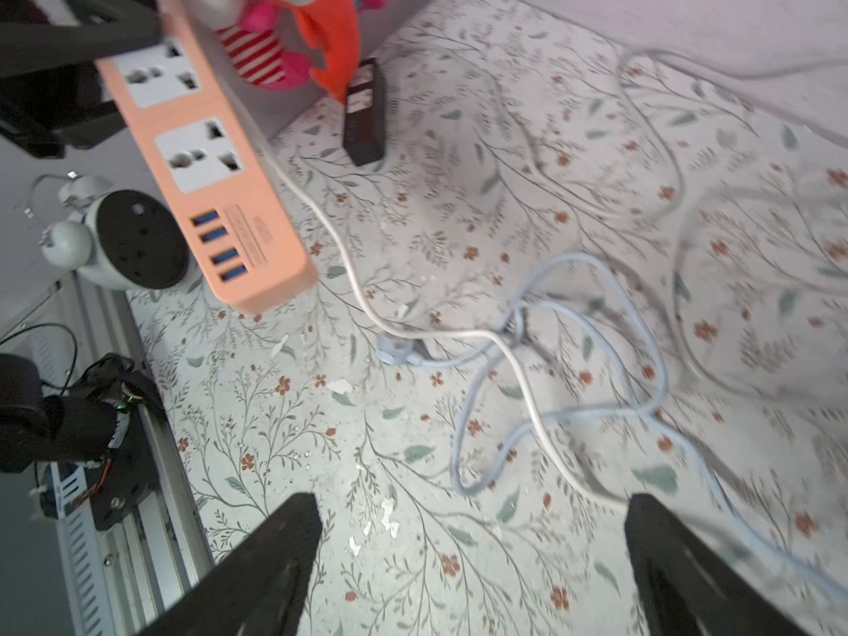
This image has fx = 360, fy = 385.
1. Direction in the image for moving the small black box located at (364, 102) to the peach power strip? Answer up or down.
Down
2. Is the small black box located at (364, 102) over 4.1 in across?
Nope
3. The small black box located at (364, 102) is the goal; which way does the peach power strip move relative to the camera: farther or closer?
Farther
